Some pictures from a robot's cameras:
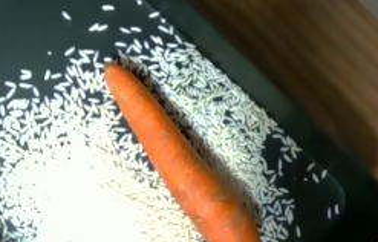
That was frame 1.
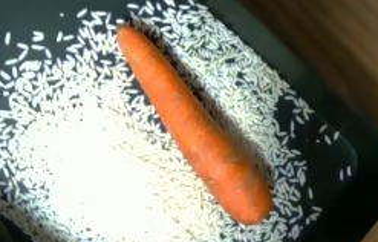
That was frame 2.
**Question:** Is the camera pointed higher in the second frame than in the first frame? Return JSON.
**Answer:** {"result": "no"}

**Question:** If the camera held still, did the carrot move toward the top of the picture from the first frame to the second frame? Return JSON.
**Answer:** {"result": "yes"}

